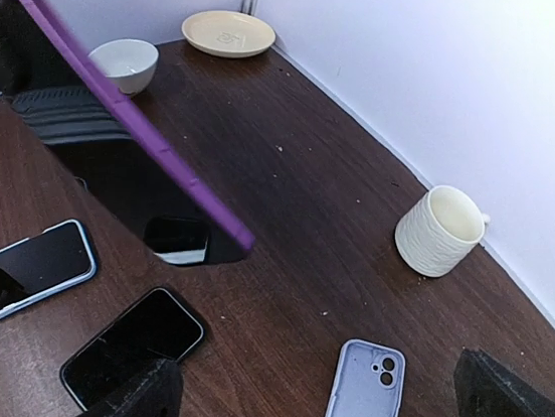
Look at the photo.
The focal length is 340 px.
### Along the approach direction, how far is the purple-cased phone at (119, 105) past the fingertips? Tell me briefly.
Approximately 0.039 m.

### to point at the phone case at (364, 403) how must the gripper move in left right and up down
Tell me briefly.
Roughly 0.052 m to the right and 0.236 m down.

### Compute the distance along the gripper's forward axis from the finger tips to the phone case at (364, 403). Tell me briefly.
Close to 0.132 m.

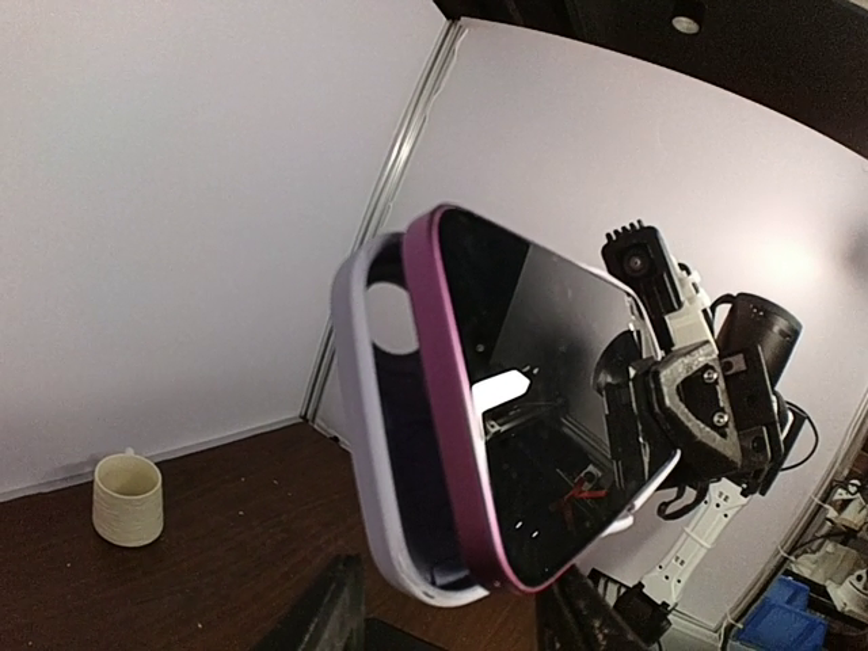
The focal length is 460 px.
### Along the approach direction, how far is the magenta phone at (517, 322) past the fingertips? Tell me briefly.
Approximately 0.018 m.

### to point at the magenta phone how must the gripper move in left right and up down
Tell me briefly.
Roughly 0.012 m to the right and 0.054 m up.

